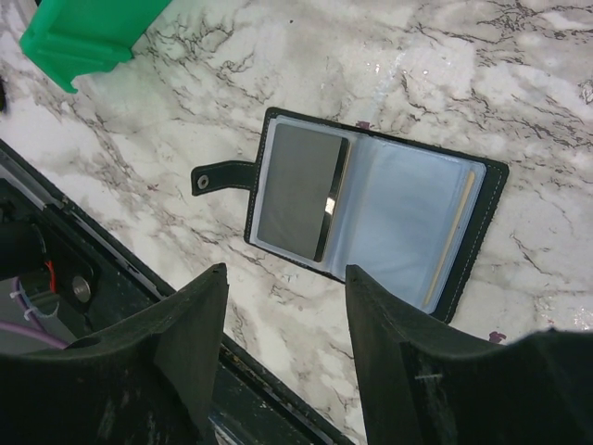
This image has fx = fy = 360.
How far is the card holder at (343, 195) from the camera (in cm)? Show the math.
Actual size ≈ 15.7 cm
Edge pixels: (256, 159), (479, 244)
Size in pixels = √((479 - 256)² + (244 - 159)²) = 239 px
Distance = focal length · actual size / size in pixels = 360 · 15.7 / 239 = 23.6 cm
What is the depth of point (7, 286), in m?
0.479
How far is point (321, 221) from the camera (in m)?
0.245
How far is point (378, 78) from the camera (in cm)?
22.0
